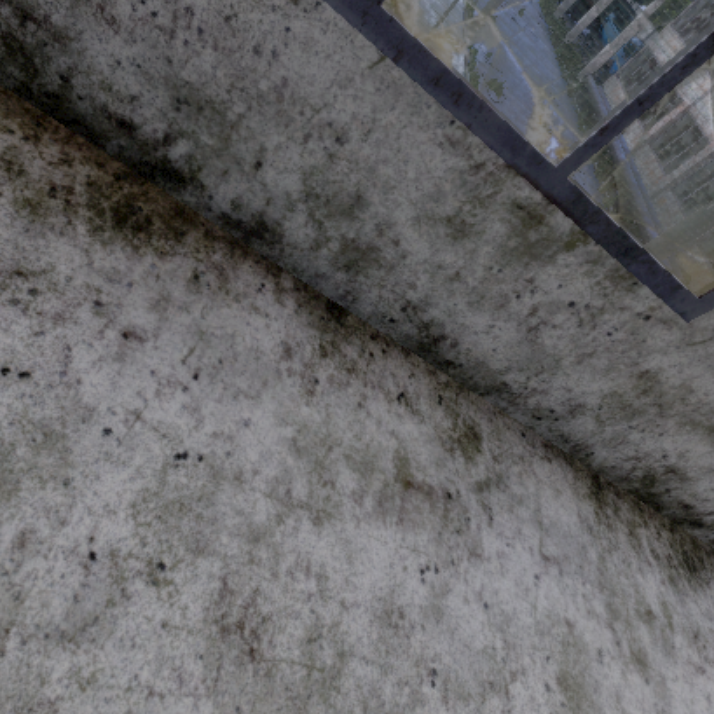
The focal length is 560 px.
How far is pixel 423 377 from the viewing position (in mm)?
2262

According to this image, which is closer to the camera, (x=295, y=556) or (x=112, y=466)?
(x=112, y=466)

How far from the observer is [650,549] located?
106 inches

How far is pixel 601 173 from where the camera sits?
1075 inches

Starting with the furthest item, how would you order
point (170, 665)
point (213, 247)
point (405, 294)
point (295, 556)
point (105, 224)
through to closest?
point (405, 294), point (213, 247), point (105, 224), point (295, 556), point (170, 665)

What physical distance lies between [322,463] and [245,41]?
3.97ft

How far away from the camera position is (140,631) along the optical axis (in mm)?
1158

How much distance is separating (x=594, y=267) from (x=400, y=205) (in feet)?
2.26

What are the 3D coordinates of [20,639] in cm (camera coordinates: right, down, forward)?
(-64, 54, 102)

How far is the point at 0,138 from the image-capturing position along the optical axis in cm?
158

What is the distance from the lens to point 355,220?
6.19 feet

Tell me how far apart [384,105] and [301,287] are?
71cm

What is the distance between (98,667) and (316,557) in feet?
1.98

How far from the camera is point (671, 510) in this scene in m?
2.92

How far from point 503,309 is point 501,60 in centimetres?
3006

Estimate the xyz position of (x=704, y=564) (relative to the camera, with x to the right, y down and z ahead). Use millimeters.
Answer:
(1816, 1095, 2973)

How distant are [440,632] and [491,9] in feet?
103

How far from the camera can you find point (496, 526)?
81.6 inches

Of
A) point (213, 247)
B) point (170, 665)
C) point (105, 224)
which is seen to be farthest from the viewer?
point (213, 247)

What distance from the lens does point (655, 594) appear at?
2.52 meters

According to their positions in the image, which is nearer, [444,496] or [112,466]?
[112,466]

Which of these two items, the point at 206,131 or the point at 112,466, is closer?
the point at 112,466

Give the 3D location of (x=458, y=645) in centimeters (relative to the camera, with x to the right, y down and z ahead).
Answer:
(30, 87, 168)
